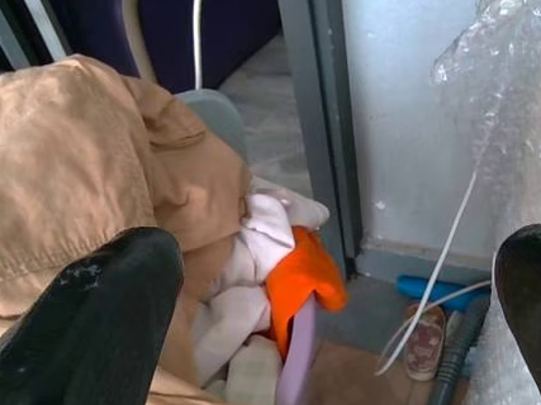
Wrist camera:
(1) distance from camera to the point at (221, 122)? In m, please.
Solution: Depth: 0.501 m.
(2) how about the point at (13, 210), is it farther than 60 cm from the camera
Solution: Nope
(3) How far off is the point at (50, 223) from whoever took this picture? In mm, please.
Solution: It's about 272 mm away.
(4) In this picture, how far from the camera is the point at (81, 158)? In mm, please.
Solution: 306 mm or so.
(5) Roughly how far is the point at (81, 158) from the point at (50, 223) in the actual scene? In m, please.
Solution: Looks like 0.049 m.
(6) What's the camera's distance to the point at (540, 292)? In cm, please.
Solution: It's roughly 8.4 cm from the lens.
